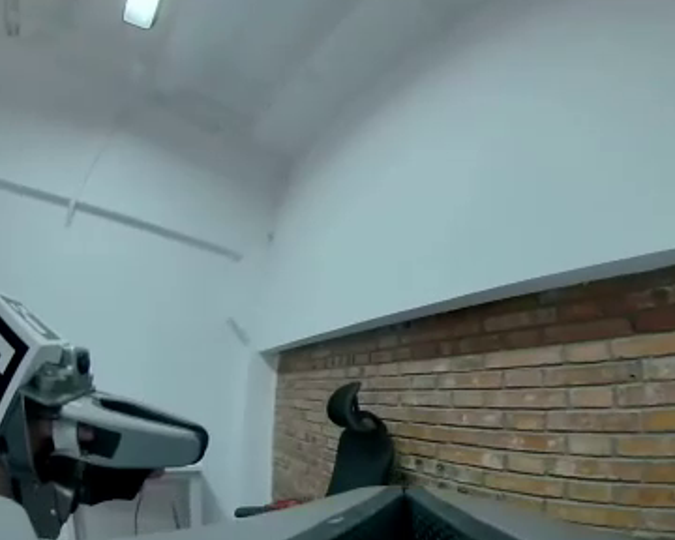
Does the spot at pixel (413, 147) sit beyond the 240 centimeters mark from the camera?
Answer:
no
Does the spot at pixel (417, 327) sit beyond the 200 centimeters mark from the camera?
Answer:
no
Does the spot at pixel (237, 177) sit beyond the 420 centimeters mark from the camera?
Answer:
no
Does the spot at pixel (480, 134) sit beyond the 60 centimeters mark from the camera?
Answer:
yes
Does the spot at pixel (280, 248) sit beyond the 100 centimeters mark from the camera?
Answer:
yes
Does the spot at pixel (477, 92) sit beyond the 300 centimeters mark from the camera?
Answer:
no
